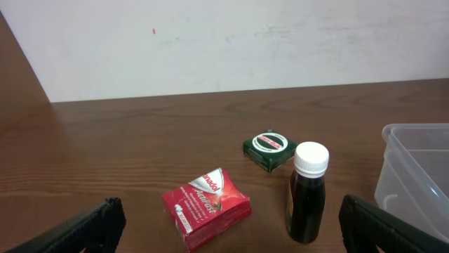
Using top-left origin pixel coordinates, which of the white ribbed cap at 311,153 or the small dark bottle at 306,200 has the minimum vertical coordinate?
[a] the white ribbed cap [b] the small dark bottle
[a]
If air were blown at the small dark bottle at 306,200 from the photo's middle outward, which way would the small dark bottle at 306,200 be pushed, right or left?
[a] right [b] left
[a]
